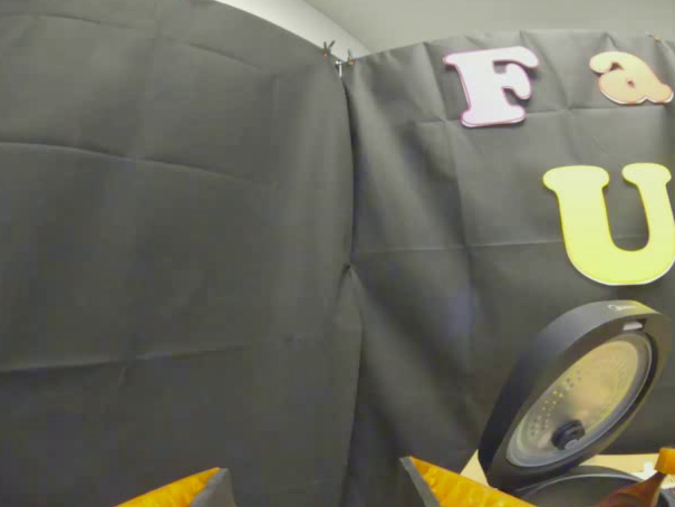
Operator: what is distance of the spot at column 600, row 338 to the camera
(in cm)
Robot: About 25.1cm from the camera.
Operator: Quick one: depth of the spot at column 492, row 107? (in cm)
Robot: 89.6cm, roughly.
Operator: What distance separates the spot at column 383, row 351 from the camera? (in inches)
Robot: About 35.9in.
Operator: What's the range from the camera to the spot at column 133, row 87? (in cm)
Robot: 58.1cm from the camera.
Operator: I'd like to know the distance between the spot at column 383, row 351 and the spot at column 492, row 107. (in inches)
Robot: Around 33.6in.
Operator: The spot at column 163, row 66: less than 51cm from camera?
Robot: No.
